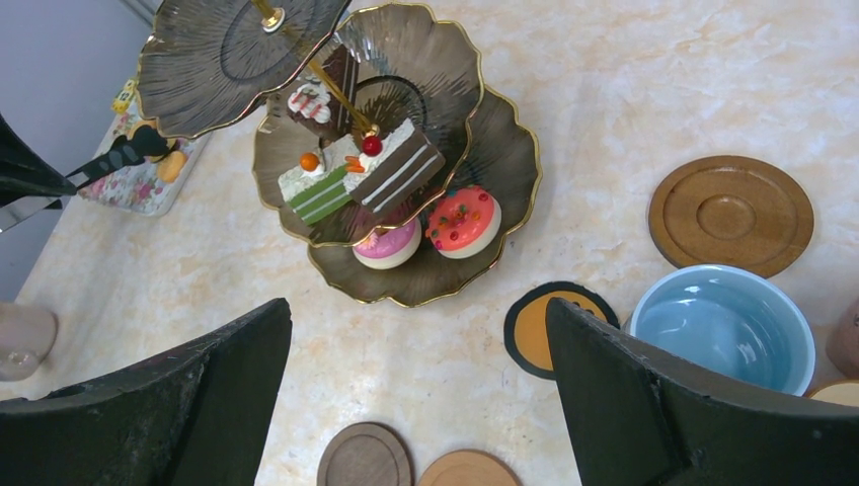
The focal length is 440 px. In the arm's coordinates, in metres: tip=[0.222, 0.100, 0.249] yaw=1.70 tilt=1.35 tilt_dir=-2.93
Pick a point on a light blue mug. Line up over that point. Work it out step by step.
Light blue mug: pixel (714, 314)
Where the gripper would land: (526, 398)
Offset right in the picture ≈ 0.143 m
Offset up in the picture ≈ 0.049 m
Picture right, in the arm's axes = (cos(yaw), sin(yaw)) = (cos(1.70), sin(1.70)) = (-0.129, 0.992)
Picture up, in the arm's axes = (-sin(yaw), cos(yaw)) = (-0.992, -0.129)
Move = offset right × picture right + offset up × picture up = 0.143 × (-0.129, 0.992) + 0.049 × (-0.992, -0.129) = (-0.067, 0.136) m
Goal = tip + move = (0.222, 0.100) + (-0.067, 0.136) = (0.155, 0.236) m
Distance to move = √((-0.067)² + 0.136²) = 0.152 m
Lined up before the move (within 0.02 m)? 0.152 ≥ 0.02, so no
